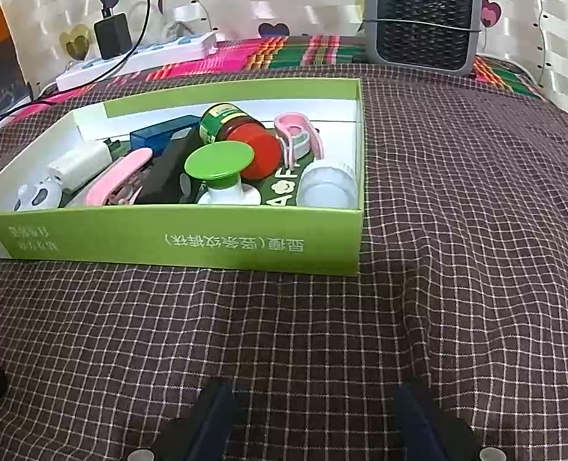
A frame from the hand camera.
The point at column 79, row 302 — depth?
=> approximately 15.6 cm
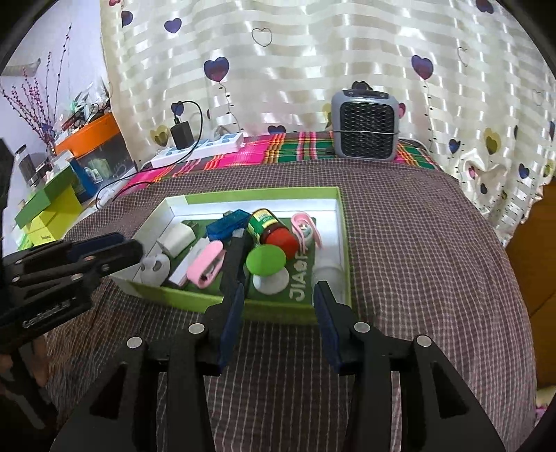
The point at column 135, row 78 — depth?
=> approximately 38.5 cm
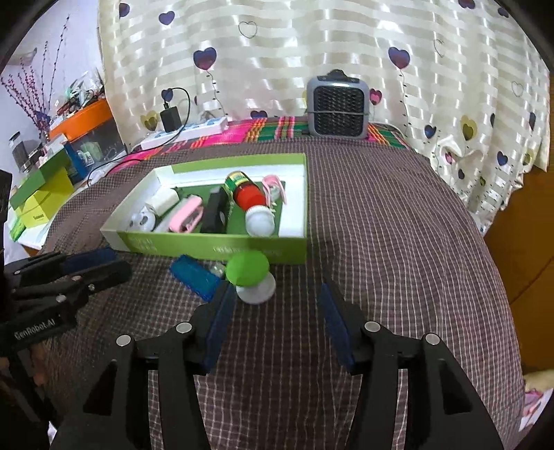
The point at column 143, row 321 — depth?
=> approximately 15.5 cm
